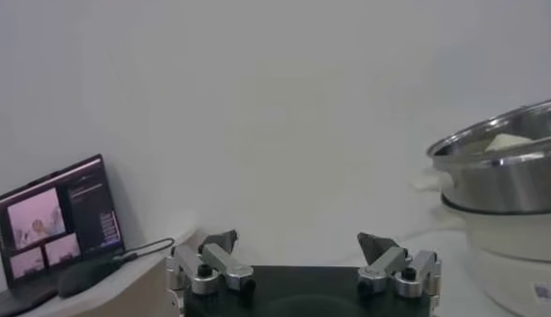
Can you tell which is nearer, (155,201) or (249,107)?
(249,107)

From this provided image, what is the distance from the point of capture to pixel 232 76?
29.78 inches

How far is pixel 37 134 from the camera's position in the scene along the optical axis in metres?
0.871

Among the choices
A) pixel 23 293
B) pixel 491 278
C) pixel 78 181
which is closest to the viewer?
pixel 491 278

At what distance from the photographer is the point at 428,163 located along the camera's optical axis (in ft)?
2.261

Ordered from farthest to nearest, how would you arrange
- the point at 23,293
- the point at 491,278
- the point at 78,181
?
1. the point at 78,181
2. the point at 23,293
3. the point at 491,278

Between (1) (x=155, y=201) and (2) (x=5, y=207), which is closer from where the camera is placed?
(1) (x=155, y=201)

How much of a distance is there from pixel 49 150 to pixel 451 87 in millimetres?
1041

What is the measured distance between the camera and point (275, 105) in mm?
741

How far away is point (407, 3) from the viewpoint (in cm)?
67.4

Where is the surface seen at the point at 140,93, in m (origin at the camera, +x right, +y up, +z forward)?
(-0.346, 0.166, 0.805)

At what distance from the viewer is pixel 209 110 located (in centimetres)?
77.3

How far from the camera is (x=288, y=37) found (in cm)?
72.6

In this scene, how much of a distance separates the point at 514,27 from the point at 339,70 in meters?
0.376

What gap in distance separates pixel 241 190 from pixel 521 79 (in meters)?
0.675

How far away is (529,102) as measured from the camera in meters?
0.642

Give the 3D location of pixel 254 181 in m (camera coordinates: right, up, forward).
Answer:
(-0.052, -0.056, 0.763)

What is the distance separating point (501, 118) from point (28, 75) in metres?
1.123

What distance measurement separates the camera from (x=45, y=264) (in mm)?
842

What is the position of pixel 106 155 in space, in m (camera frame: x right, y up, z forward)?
(-0.450, 0.007, 0.836)

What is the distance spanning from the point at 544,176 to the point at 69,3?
1.056 m

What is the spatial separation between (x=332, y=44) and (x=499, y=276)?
0.550 m

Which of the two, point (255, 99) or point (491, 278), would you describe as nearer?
point (491, 278)
